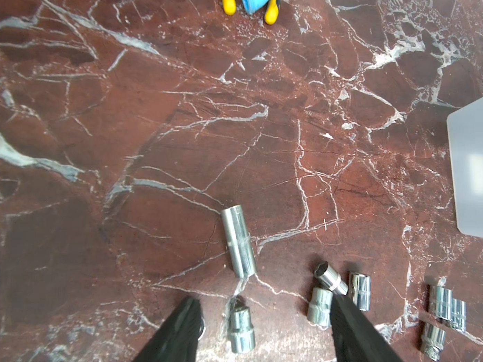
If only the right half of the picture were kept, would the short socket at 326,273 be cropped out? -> no
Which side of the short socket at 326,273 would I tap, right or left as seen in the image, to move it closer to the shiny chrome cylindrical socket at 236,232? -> right
